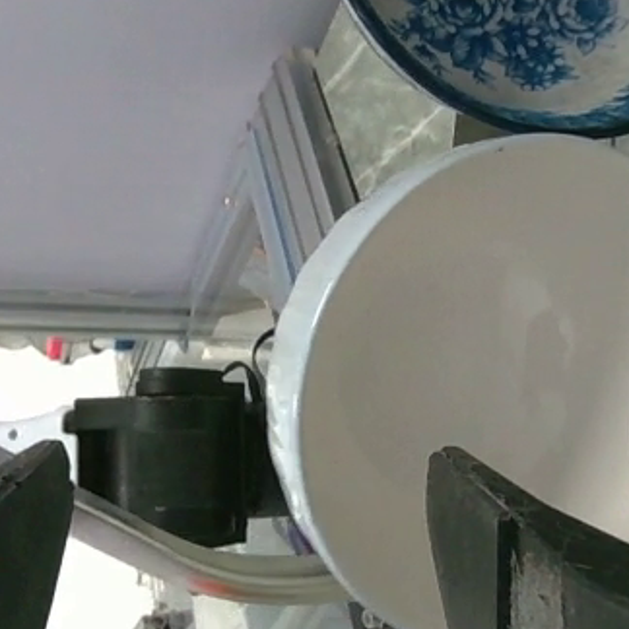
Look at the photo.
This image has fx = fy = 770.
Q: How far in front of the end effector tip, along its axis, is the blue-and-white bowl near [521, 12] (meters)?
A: 0.130
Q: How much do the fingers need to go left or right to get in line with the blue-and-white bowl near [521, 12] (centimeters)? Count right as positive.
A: 7.1
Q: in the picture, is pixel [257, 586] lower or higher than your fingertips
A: lower
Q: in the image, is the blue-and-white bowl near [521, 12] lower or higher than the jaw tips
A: higher
